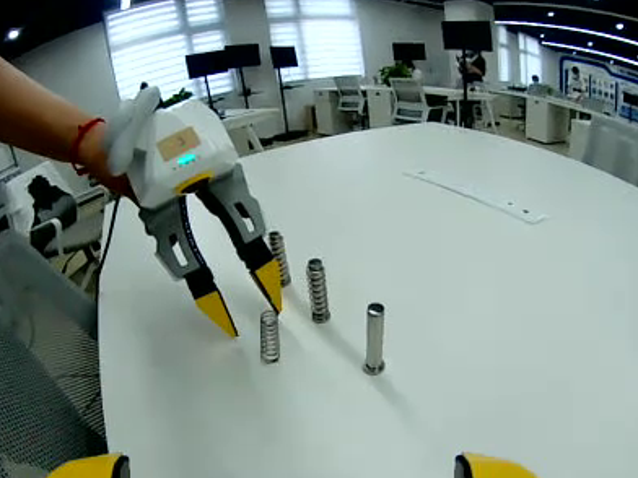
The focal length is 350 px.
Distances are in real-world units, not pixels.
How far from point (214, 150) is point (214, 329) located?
0.180 metres

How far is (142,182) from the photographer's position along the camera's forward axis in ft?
0.661

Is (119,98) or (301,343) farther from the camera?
(119,98)

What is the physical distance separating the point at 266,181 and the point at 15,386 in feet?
1.995

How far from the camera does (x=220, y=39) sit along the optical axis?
4.086m

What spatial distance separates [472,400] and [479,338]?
6.8cm

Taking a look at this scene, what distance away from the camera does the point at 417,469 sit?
0.554ft

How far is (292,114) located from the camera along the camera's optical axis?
501.6 centimetres

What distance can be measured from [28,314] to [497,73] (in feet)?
24.517

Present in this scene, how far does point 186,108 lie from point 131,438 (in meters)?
0.246

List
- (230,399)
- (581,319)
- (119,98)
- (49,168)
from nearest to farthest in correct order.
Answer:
(230,399), (581,319), (49,168), (119,98)

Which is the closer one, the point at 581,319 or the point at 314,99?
the point at 581,319

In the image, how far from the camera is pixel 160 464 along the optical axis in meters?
0.179

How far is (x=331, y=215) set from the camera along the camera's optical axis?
1.702 feet

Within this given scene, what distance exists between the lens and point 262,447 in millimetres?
193

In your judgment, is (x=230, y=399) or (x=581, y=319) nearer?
(x=230, y=399)

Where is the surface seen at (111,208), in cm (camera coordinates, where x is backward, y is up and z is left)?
(-76.6, 9.8, 52.6)

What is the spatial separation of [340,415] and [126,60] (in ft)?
16.005

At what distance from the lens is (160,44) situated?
12.161 feet

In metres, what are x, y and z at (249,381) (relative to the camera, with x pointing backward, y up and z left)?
(-0.247, -0.110, 0.054)

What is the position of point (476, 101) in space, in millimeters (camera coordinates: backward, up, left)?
(-3809, 1819, -1988)

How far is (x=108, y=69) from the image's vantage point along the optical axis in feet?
11.338

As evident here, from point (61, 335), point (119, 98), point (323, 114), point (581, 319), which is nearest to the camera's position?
point (581, 319)
